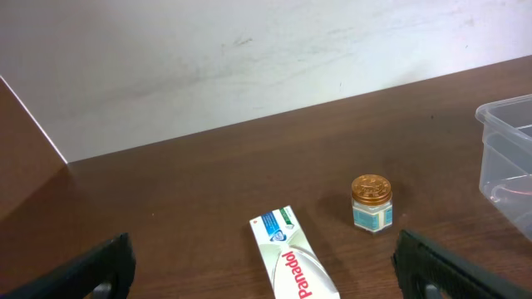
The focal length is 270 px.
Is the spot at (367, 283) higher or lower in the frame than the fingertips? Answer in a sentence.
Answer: The spot at (367, 283) is lower in the frame.
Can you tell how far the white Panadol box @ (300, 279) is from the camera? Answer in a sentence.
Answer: As far as I can tell, the white Panadol box is 23.4 cm from the camera.
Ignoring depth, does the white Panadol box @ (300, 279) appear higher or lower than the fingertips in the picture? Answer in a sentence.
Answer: The white Panadol box @ (300, 279) is lower in the picture.
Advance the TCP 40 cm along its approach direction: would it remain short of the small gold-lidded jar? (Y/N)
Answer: N
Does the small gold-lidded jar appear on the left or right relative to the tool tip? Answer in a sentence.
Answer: In the photo, the small gold-lidded jar is found to the right of the gripper.
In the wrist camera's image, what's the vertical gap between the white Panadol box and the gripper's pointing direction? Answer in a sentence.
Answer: To bring the jaws onto the white Panadol box vertically in the wrist view, the gripper should travel 13.1 cm down.
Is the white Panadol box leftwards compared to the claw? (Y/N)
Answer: N
